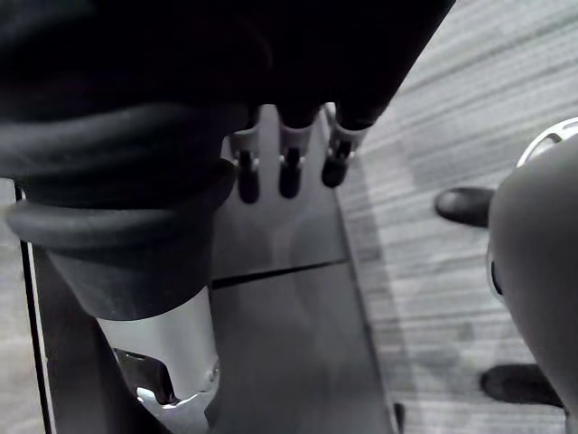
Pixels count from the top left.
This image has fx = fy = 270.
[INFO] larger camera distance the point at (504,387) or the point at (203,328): point at (504,387)
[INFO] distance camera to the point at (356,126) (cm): 12
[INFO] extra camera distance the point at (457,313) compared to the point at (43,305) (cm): 45
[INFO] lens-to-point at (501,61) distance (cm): 51
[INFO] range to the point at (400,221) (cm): 60
